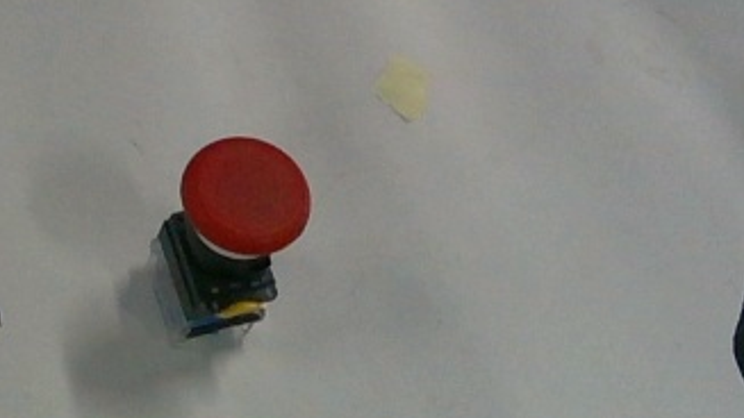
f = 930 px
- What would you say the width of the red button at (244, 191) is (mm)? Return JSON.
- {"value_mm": 37}
